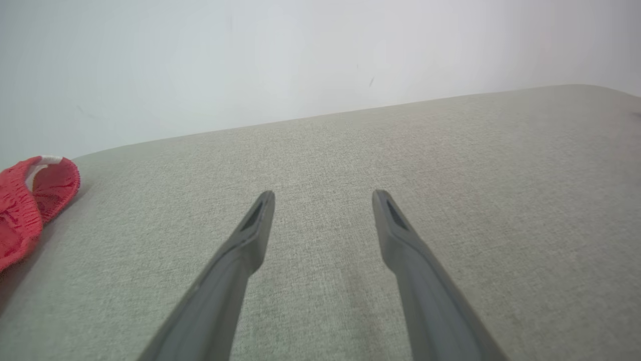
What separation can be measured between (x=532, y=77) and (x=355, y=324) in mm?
807

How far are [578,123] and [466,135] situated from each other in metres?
0.155

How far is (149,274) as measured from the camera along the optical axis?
0.166 m

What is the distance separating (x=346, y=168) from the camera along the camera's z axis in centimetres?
24.1

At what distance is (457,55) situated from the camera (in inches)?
21.37

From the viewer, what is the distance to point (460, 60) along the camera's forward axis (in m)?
0.551

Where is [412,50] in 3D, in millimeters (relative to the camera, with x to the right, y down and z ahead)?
(204, -309, 520)

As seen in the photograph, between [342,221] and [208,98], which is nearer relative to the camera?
[342,221]

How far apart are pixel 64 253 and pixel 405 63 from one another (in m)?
0.629

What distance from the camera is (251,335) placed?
13.5 cm

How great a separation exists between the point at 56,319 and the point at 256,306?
5.29 inches

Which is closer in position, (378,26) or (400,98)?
(378,26)

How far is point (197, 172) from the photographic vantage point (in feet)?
0.856

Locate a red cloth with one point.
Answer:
(24,201)

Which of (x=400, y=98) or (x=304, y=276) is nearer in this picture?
(x=304, y=276)

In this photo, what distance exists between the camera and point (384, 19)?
477 mm

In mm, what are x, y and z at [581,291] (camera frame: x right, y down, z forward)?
(162, 62, 139)

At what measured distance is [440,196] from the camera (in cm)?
20.2
